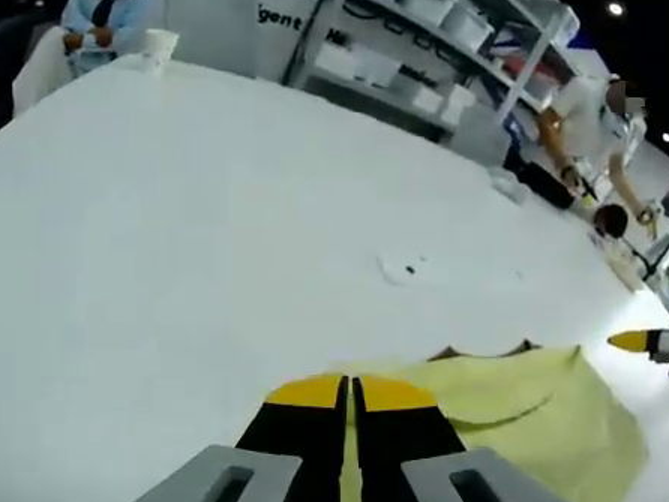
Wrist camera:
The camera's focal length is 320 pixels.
1. Let me know the depth of the white paper cup at column 158, row 44. (Unit: centimeters) Return JSON.
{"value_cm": 42.2}
2. Which sits in front relative to the camera, point column 234, row 438 or point column 533, row 122? Return JSON.
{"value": "point column 234, row 438"}
3. Compared with point column 188, row 36, is point column 525, row 423 farther from the camera? Return JSON.
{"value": false}
